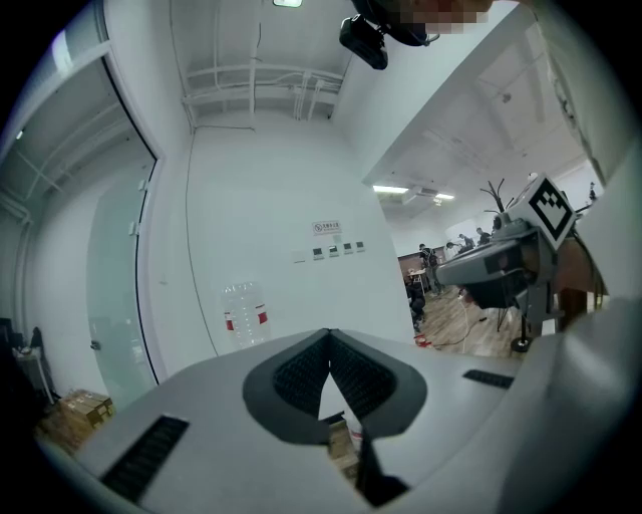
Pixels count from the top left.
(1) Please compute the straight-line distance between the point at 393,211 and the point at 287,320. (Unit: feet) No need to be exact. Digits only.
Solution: 15
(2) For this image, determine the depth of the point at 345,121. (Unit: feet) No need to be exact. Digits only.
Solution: 5
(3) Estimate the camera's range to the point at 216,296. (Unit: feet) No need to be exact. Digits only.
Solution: 3
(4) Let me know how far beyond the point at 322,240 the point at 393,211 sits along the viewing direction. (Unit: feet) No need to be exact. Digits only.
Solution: 11
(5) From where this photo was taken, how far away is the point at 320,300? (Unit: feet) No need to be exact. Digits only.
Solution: 4
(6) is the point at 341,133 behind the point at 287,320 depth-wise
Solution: yes
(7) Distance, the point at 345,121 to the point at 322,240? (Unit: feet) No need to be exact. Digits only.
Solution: 5
